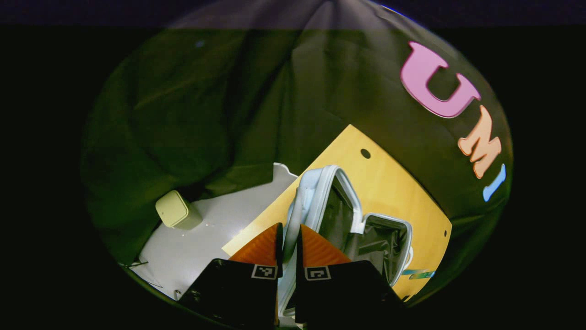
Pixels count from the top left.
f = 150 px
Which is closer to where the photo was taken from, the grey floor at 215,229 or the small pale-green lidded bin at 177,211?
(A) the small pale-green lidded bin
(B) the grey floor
(A) the small pale-green lidded bin
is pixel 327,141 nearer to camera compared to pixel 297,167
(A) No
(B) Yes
(B) Yes
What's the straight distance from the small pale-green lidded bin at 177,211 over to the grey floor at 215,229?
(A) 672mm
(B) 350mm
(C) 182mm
(B) 350mm
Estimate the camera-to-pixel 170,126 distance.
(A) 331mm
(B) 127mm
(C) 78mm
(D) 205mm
(A) 331mm
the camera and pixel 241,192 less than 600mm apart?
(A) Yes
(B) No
(B) No
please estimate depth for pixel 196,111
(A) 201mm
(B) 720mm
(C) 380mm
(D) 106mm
(C) 380mm
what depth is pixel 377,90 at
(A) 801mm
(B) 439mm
(B) 439mm
